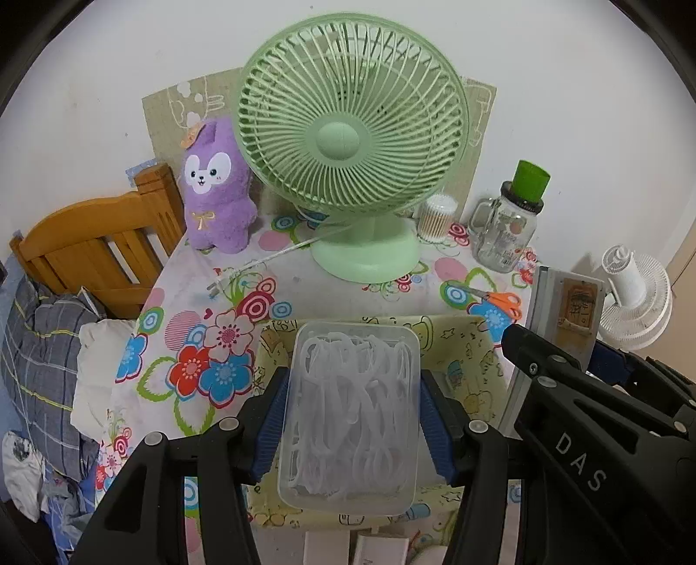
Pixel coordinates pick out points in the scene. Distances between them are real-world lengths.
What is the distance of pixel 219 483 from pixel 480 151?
0.52 metres

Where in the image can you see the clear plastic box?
[350, 417]

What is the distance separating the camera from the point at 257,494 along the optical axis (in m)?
0.13

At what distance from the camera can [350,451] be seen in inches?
4.06

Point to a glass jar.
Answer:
[506, 230]

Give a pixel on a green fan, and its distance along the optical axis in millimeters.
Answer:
(352, 144), 183 millimeters

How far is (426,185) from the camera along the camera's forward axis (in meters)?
0.23

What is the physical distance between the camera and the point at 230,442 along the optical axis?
65 mm

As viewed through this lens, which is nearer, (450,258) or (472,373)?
(472,373)

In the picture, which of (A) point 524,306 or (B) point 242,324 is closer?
(B) point 242,324

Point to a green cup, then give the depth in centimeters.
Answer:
[530, 180], 27.8 centimeters

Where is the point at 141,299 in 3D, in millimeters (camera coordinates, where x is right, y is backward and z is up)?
(-597, -588, 13)

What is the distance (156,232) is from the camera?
0.43m

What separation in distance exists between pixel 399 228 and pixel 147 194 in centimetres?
47.1

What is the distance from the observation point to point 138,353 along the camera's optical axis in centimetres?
28.2

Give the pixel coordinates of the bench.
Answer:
(304, 287)

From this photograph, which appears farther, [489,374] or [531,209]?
[531,209]

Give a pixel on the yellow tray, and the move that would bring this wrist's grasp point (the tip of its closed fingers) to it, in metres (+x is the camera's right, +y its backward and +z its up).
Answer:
[469,348], offset (0.111, -0.101, -0.007)

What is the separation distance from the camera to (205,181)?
0.32 meters

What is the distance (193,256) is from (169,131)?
0.24 metres

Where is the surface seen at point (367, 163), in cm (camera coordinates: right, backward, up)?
(1.3, -19.9, 11.6)

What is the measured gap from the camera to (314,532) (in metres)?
0.12

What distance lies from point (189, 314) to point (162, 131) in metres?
0.34
